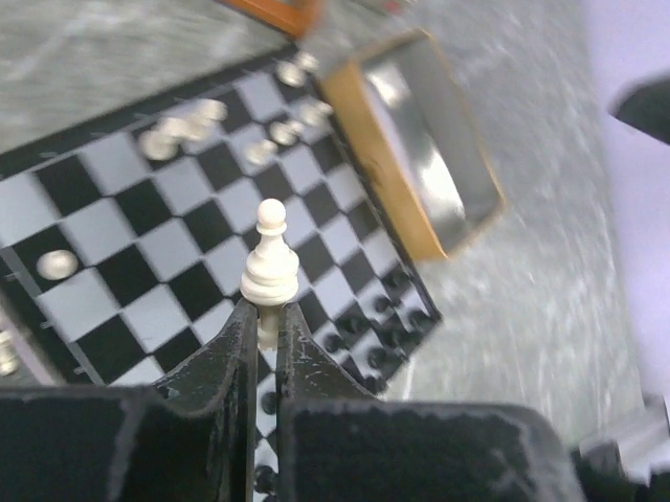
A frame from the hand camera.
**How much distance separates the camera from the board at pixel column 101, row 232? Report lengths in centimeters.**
25.9 cm

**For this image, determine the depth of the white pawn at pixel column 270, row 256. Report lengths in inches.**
5.3 in

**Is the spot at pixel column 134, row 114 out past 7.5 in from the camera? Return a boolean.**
True

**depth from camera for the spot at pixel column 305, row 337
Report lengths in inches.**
4.3 in

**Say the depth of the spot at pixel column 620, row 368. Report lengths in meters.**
0.683 m

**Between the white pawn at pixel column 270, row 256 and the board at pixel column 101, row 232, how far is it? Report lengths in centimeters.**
17.5 cm

